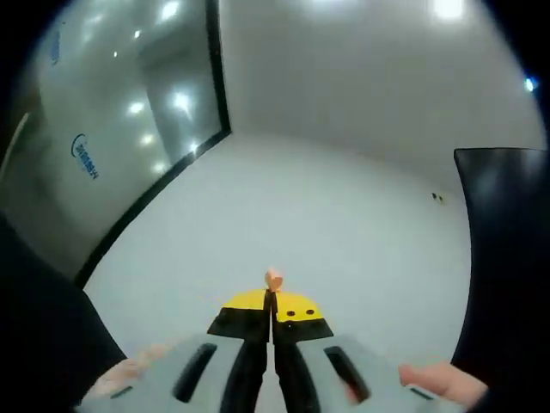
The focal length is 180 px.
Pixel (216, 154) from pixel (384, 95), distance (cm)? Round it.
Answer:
114 cm
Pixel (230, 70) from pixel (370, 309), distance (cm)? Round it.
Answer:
153 cm
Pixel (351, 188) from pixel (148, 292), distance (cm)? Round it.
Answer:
110 cm
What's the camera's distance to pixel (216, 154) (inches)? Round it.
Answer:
46 in
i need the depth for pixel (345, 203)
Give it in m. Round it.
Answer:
0.83 m
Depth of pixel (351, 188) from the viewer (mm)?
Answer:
901 mm
